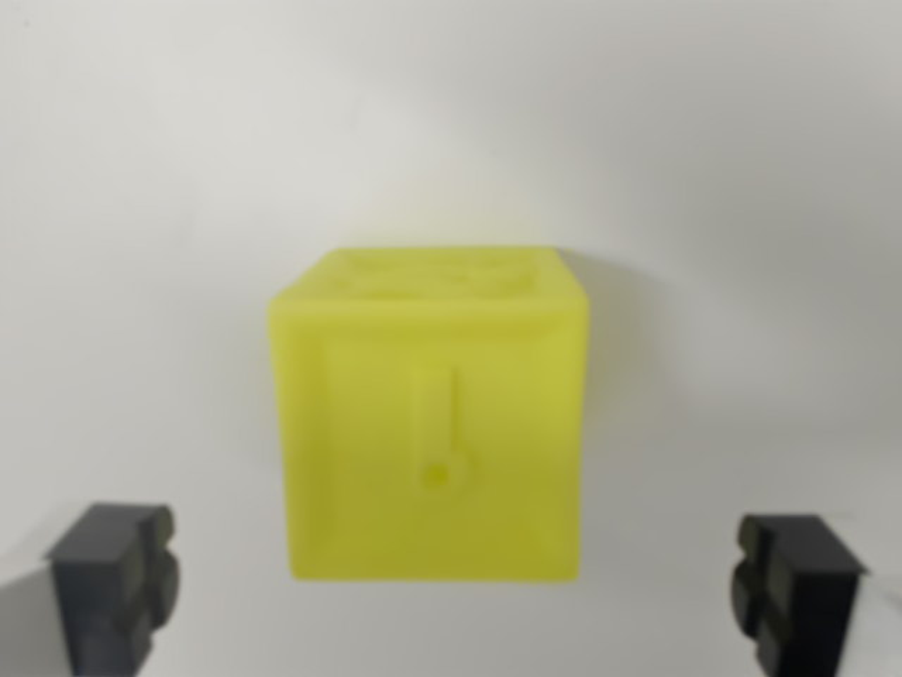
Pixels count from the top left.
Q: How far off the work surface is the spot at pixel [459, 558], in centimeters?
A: 5.1
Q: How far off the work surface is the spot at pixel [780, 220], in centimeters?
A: 0.0
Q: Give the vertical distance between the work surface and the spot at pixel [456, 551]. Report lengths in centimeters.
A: 5.1
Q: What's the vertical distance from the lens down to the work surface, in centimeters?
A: 16.8
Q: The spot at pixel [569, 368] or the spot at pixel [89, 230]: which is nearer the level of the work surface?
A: spot at pixel [89, 230]
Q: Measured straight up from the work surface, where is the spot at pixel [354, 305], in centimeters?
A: 4.9
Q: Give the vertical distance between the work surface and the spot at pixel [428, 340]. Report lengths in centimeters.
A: 4.9
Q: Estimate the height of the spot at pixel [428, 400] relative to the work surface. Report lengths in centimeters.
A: 4.9
